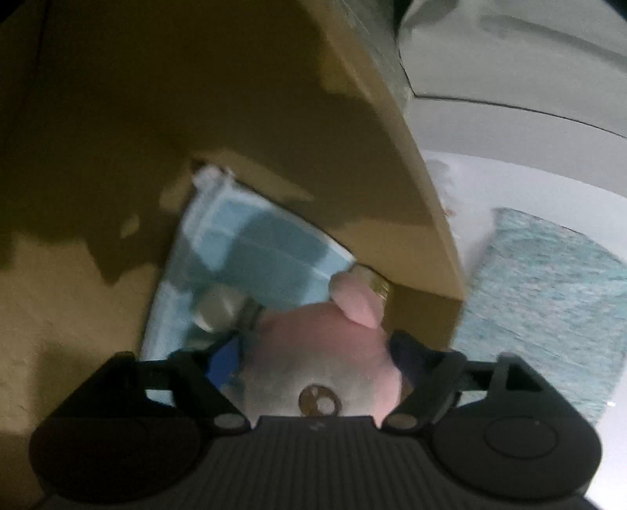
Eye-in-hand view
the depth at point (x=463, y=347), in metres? 1.496 m
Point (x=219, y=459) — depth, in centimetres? 4.9 cm
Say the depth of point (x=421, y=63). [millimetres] 1009 mm
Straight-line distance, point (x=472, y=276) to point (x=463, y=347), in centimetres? 40.7 cm
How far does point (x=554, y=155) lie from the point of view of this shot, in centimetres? 83.3 cm
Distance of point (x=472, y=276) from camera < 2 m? Yep
